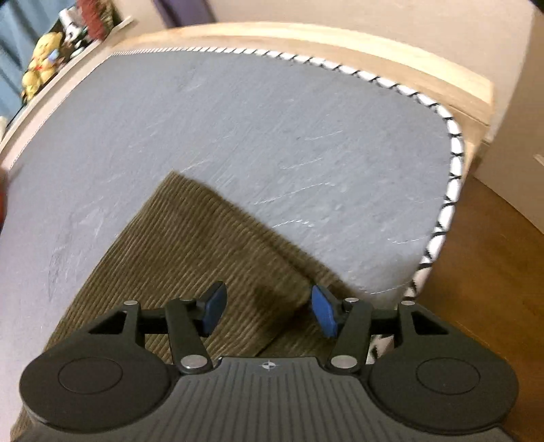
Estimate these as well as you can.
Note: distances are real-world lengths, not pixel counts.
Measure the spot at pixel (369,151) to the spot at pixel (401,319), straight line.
217 mm

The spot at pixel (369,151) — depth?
248 mm

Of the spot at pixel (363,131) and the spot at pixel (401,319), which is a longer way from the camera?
the spot at pixel (363,131)

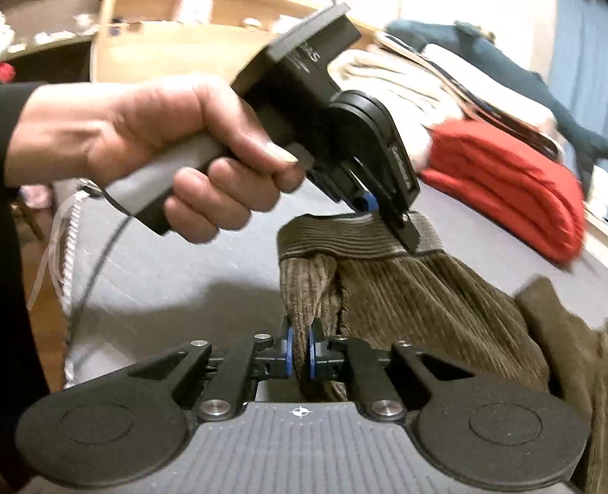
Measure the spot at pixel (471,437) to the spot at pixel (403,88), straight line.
1158 mm

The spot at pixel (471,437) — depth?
42 mm

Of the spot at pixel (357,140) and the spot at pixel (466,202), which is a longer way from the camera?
the spot at pixel (466,202)

